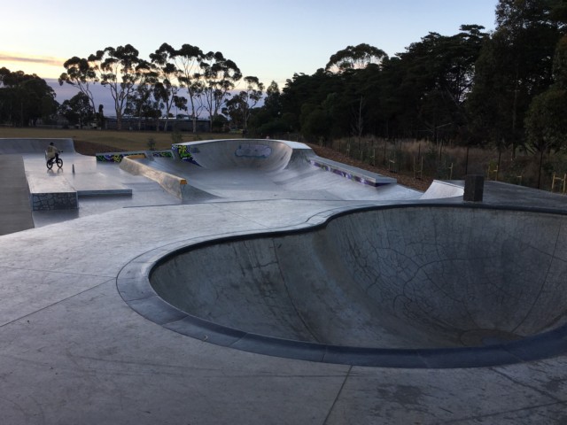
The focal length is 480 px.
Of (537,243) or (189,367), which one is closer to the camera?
(189,367)

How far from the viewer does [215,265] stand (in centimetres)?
703

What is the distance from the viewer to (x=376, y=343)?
664 cm

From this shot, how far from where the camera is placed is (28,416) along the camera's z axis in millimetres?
2975

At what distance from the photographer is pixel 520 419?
300cm

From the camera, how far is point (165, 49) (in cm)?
7531

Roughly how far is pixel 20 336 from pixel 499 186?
1398 cm

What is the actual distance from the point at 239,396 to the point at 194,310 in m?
2.76

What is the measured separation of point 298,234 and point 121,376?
4.95 metres

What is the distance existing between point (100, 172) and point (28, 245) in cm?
1544

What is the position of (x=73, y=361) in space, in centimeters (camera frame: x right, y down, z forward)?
(-163, 116, 371)

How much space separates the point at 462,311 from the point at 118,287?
19.6ft

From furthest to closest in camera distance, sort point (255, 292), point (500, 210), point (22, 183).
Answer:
point (22, 183) → point (500, 210) → point (255, 292)

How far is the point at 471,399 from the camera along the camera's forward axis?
3240 mm

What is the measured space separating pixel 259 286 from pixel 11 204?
31.2 ft

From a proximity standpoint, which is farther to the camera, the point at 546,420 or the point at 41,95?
the point at 41,95

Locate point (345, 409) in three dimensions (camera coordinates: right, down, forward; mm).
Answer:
(406, 1281, 3090)

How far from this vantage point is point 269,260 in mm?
7512

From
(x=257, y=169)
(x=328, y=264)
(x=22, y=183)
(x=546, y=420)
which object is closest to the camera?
(x=546, y=420)

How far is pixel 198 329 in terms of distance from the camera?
4.42 metres

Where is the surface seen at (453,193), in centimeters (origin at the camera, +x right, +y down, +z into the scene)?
(477, -54, 1336)

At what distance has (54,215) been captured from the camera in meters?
11.5

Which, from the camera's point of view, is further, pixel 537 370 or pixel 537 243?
pixel 537 243
